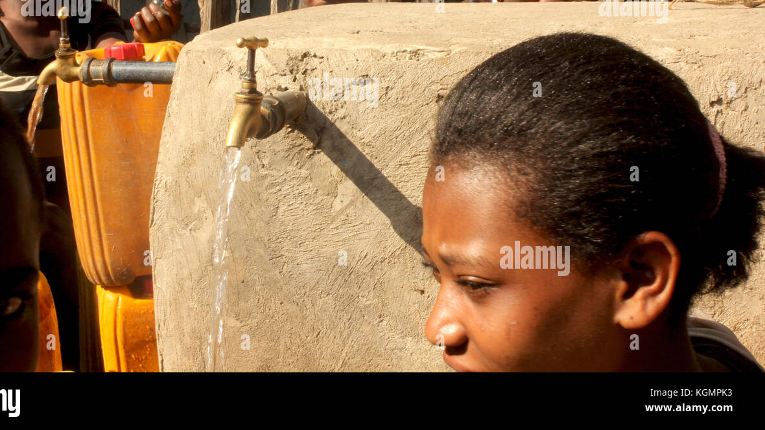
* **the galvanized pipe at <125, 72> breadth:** 0.03 m
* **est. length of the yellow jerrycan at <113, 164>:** 0.39 m
